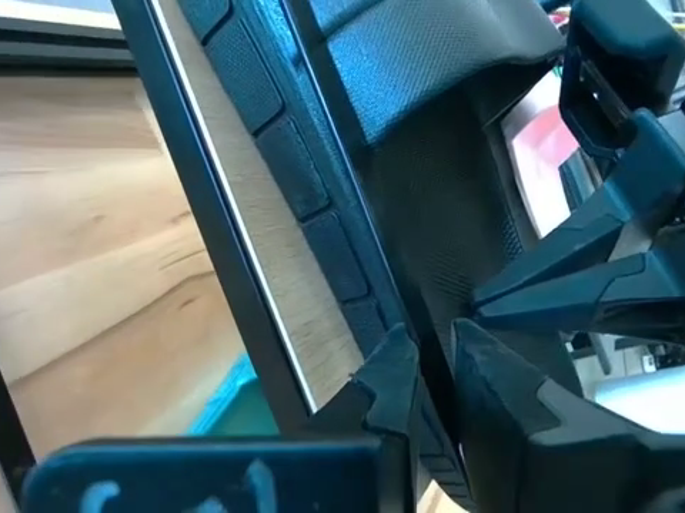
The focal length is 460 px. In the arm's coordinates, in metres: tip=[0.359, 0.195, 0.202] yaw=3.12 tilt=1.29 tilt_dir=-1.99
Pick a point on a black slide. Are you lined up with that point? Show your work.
Black slide: pixel (373, 123)
Where the gripper would land, going straight down: (31, 496)
Offset right in the image: about -0.028 m (measured in the arm's xy plane; from this camera angle, the point appears right of the landing spot)
Offset up in the image: about 0.055 m
Image right, in the arm's axes = (cos(yaw), sin(yaw)) = (cos(3.12), sin(3.12)) = (-1.000, 0.022)
Image up, in the arm's axes = (-sin(yaw), cos(yaw)) = (-0.022, -1.000)
Move = offset right * image right + offset up * image up = -0.028 * (-1.000, 0.022) + 0.055 * (-0.022, -1.000) = (0.027, -0.056) m
Goal = tip + move = (0.359, 0.195) + (0.027, -0.056) = (0.386, 0.139) m
Length of the move = sqrt(0.027^2 + (-0.056)^2) = 0.062 m
Lined up (within 0.02 m)? 0.062 >= 0.02, so no
